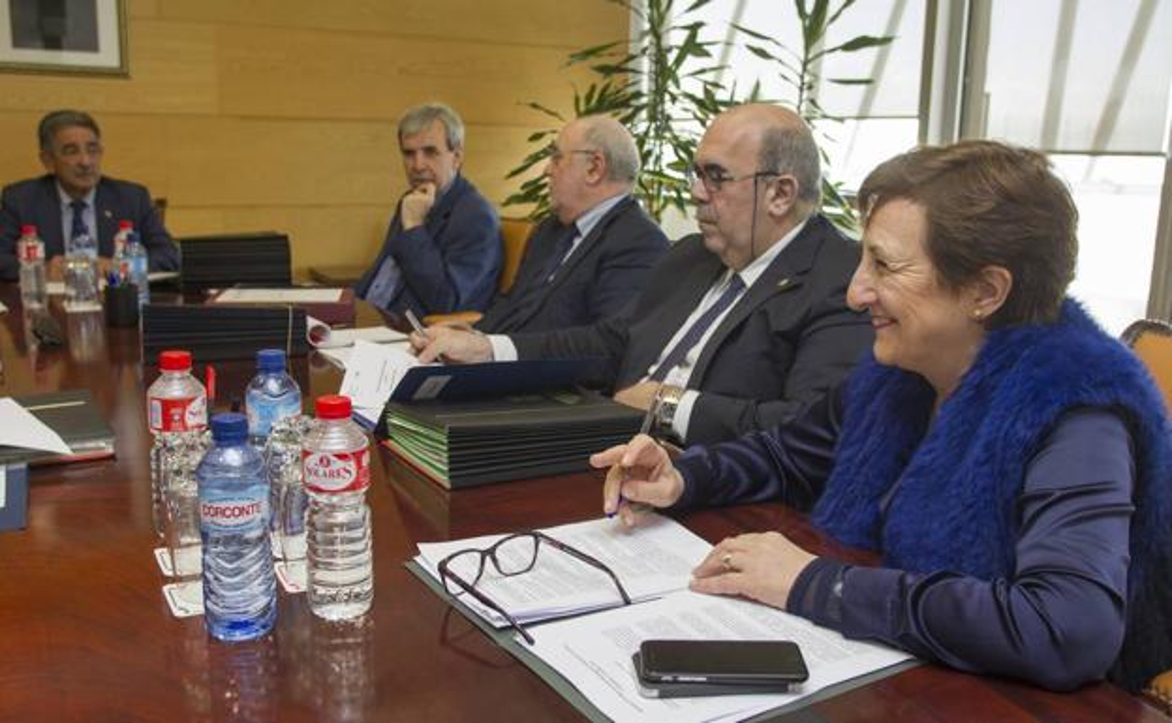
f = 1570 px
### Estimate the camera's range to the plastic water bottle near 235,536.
47.9 in

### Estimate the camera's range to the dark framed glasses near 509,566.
54.1 in

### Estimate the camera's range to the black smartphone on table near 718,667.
46.9 in

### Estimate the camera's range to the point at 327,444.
49.5 in

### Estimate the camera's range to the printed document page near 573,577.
53.5 in

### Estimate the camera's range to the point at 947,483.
55.3 in

